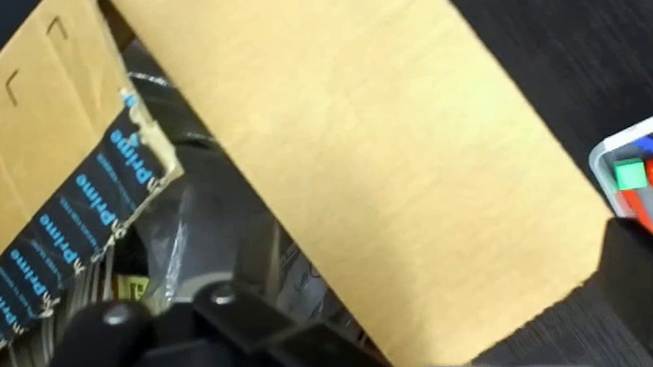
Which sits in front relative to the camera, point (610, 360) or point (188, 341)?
point (188, 341)

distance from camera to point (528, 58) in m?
1.28

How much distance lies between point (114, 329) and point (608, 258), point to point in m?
0.12

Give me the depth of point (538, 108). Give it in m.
1.30

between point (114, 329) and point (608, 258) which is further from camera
point (608, 258)

